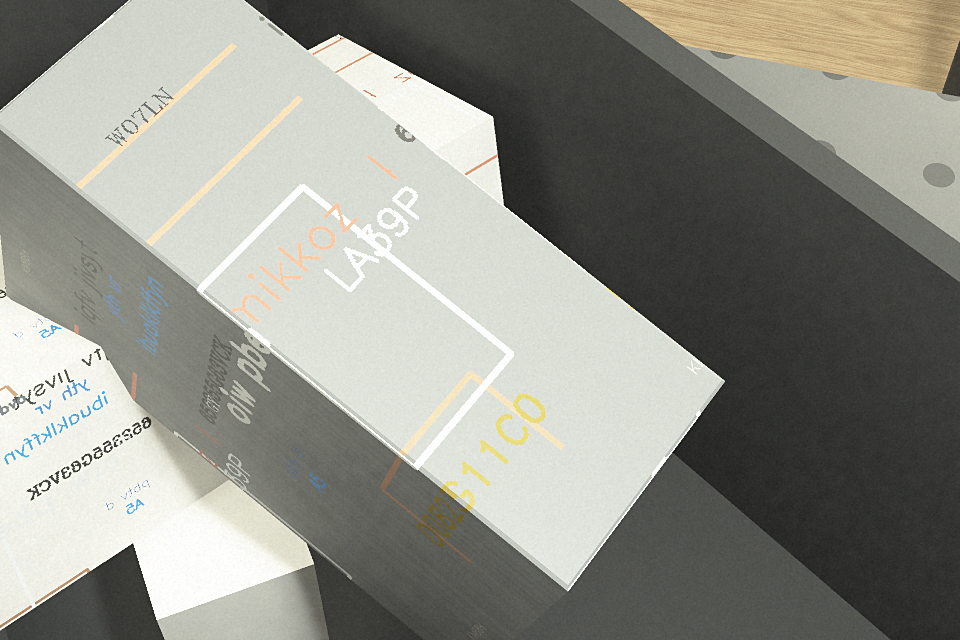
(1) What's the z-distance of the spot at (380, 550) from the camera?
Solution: Around 38.8 cm.
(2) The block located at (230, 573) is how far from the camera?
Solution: Depth: 44.9 cm.
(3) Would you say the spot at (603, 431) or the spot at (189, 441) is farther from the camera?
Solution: I think the spot at (189, 441).
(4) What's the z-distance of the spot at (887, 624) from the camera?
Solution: The depth is 49.7 cm.
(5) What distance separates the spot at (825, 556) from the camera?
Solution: It's 50.1 cm away.
